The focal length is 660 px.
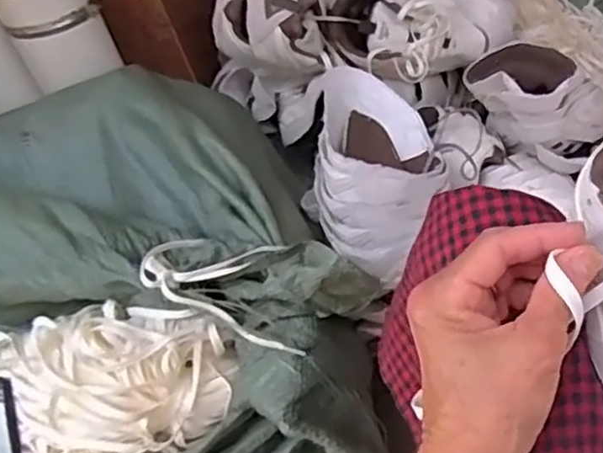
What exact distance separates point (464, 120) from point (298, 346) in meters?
0.38

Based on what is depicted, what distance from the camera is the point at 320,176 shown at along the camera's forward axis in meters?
0.78

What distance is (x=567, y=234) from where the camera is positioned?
309 mm

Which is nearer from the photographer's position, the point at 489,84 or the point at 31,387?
the point at 31,387

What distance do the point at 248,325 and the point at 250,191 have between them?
152 millimetres

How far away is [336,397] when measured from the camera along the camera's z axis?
0.66 m

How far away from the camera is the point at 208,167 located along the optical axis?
76.0cm

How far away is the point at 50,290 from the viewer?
73.0 cm

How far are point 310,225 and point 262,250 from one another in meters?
0.13

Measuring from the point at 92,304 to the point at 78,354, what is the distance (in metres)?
0.07

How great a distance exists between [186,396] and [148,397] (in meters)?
0.03

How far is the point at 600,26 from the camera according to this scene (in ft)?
3.61

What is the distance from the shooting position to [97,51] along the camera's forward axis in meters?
0.96

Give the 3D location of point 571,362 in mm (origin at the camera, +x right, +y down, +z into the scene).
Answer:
(146, 74, 345)

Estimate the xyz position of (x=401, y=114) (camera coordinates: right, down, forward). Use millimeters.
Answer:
(129, -143, 826)

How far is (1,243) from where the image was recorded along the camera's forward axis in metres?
0.74

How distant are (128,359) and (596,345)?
454mm

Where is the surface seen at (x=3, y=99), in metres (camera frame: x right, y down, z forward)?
(-0.389, -0.180, 1.014)

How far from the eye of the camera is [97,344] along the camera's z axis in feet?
2.22
